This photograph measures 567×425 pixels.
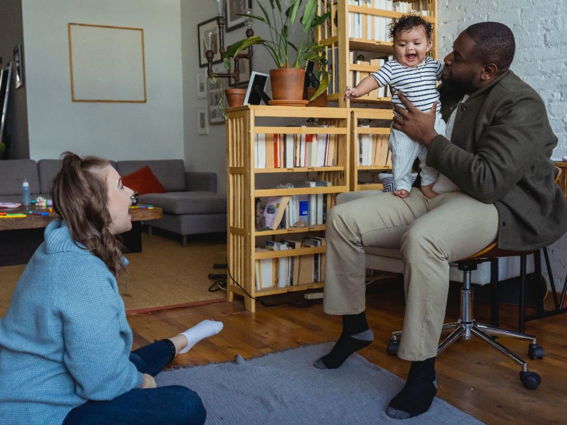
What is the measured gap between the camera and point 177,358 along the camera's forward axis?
240 cm

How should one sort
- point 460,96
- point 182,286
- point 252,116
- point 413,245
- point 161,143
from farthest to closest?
point 161,143 → point 182,286 → point 252,116 → point 460,96 → point 413,245

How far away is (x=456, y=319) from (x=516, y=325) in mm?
274

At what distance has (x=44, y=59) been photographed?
6551 millimetres

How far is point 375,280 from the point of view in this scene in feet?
11.8

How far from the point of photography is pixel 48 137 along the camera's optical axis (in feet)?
21.7

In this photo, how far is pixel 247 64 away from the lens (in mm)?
5463

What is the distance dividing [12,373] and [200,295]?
2171 millimetres

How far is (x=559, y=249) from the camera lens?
3327mm

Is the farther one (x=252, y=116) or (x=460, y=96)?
(x=252, y=116)

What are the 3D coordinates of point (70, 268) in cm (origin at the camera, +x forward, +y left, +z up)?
(130, 47, -12)

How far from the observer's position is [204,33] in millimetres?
6479

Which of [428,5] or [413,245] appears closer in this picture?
[413,245]

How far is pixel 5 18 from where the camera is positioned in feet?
23.9

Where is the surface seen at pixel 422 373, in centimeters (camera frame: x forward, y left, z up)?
(188, -44, -51)

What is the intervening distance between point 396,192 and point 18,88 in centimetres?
602

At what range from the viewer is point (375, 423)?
1815mm

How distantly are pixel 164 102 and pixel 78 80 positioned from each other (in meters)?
1.00

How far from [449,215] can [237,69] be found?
2.87m

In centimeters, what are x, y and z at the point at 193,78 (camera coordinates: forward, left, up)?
(690, 105, 156)

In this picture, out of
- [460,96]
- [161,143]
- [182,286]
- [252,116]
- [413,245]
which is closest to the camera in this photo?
[413,245]

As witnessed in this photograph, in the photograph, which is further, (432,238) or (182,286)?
(182,286)

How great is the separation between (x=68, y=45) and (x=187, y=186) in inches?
81.5
